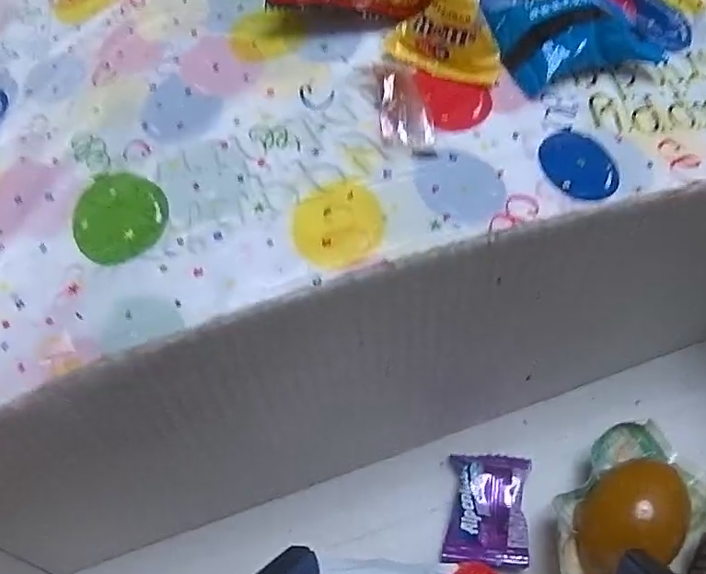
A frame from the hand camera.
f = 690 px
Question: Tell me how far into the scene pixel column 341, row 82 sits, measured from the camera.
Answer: around 343 mm

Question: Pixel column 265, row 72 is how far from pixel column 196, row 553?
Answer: around 239 mm

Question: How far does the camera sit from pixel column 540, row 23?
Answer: around 334 mm

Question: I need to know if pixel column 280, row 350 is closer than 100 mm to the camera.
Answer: no

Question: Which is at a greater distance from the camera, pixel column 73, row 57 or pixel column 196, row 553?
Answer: pixel column 73, row 57

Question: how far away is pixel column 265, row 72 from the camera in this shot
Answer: around 348 mm

